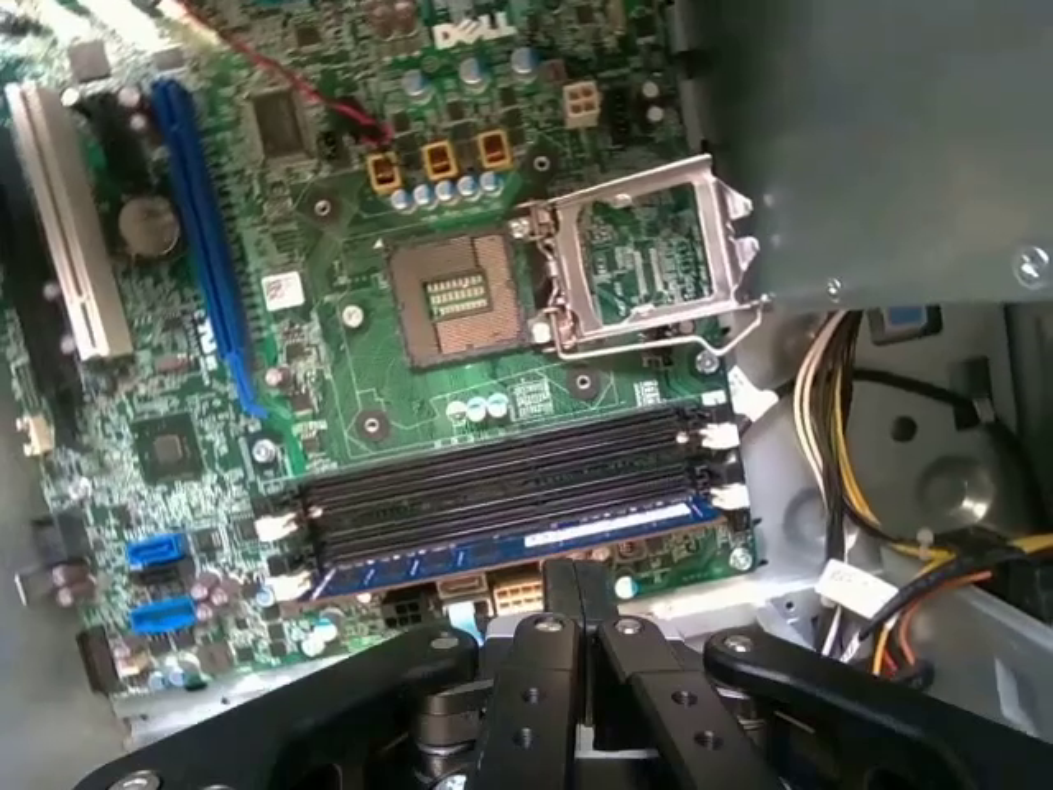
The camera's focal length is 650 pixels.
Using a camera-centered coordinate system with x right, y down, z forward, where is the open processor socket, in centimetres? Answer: -2.5, -3.6, 22.0
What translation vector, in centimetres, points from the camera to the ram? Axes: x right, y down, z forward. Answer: -1.1, 4.7, 20.6
